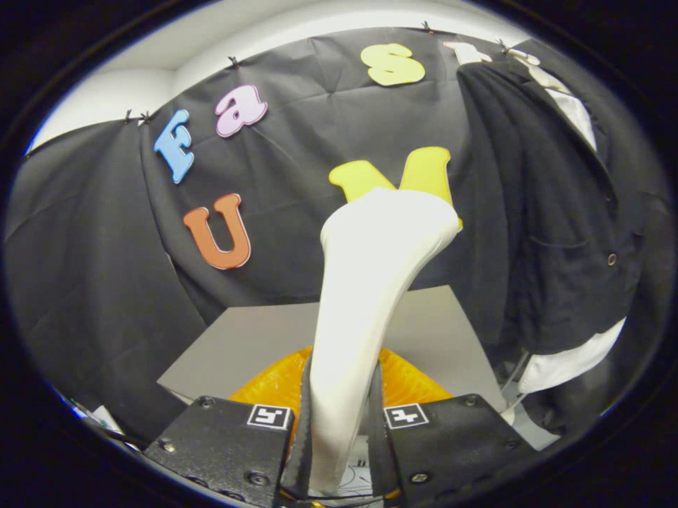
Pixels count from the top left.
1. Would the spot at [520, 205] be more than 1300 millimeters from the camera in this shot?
nope
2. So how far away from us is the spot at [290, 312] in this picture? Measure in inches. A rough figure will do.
18 inches
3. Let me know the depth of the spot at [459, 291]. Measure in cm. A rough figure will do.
71 centimeters
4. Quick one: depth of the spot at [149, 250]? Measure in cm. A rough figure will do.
71 centimeters
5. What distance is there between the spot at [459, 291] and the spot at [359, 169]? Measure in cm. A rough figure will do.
57 centimeters
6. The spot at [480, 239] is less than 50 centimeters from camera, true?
nope
